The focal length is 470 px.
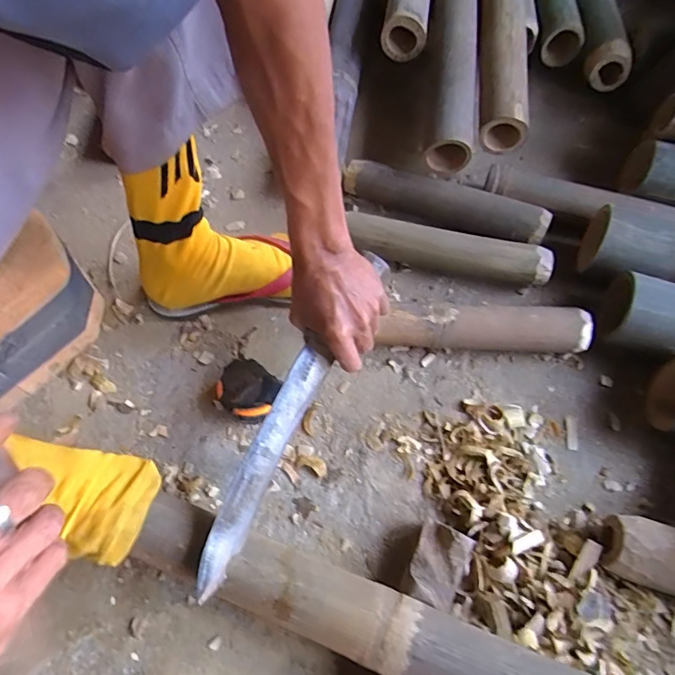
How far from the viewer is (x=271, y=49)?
276 millimetres

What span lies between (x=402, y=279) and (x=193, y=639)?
0.42 m

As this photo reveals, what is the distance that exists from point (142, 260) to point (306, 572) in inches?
13.32

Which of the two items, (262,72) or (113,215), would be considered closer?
(262,72)

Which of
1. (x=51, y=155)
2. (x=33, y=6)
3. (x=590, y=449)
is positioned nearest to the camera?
(x=33, y=6)

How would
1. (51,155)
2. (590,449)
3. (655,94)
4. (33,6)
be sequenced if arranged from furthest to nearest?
(655,94)
(590,449)
(51,155)
(33,6)

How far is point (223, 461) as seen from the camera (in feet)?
1.57

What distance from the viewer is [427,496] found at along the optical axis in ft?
1.51

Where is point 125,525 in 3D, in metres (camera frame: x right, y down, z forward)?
(-0.170, 0.151, 0.374)

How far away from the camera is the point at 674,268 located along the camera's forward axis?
1.539 feet

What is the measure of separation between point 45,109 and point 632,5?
931 millimetres

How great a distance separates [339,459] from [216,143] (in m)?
0.48

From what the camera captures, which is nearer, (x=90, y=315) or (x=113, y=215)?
(x=90, y=315)

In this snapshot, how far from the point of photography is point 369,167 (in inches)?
22.87

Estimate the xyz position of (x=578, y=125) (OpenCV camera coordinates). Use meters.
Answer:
(0.327, -0.286, 0.631)

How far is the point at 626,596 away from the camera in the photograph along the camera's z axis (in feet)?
1.32

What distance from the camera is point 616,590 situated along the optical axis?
40.6cm

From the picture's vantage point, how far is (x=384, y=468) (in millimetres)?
471

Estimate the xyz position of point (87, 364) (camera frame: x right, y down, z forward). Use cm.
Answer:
(-27.5, 3.0, 51.3)

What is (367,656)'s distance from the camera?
344 millimetres

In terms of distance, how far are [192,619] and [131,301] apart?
34.4 cm

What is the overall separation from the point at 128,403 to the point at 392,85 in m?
0.55

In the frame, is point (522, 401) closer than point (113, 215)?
Yes
